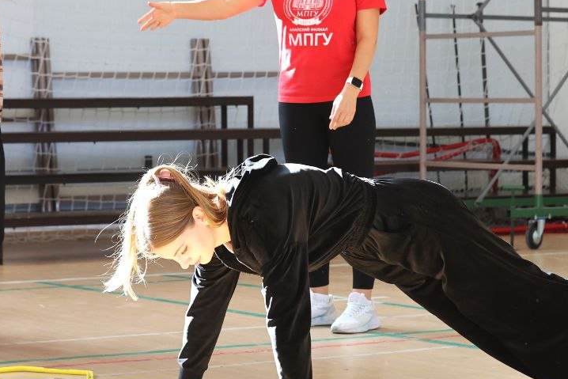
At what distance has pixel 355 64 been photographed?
7.80 meters

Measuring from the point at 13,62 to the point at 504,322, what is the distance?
10034 millimetres

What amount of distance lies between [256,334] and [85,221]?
5521 millimetres

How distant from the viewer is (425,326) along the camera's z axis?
8.36 meters

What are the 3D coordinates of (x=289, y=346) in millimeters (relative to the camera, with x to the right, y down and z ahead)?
(12, 315, 4849)

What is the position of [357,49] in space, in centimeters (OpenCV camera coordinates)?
(24, -45, 783)

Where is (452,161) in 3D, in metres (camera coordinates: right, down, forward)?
(1.00, -0.16, 14.31)

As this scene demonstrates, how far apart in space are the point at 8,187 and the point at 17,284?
13.9 feet

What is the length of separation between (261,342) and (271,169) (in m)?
2.78

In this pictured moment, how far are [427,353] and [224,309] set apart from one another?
1.85 m

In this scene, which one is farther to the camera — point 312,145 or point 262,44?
point 262,44

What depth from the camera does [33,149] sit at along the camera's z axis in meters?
15.6

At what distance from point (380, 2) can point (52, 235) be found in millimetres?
8056

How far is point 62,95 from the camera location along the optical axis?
52.2ft

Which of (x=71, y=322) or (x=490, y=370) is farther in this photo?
(x=71, y=322)

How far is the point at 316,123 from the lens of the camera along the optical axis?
7989mm

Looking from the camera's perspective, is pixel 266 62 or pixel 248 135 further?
pixel 266 62

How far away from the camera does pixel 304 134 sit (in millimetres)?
7980

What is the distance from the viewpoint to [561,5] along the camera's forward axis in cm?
1892

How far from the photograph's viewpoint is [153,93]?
54.2 feet

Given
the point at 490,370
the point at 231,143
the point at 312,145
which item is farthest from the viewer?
the point at 231,143

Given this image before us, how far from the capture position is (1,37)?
15.6 meters

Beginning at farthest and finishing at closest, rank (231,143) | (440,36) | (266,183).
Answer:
(231,143)
(440,36)
(266,183)
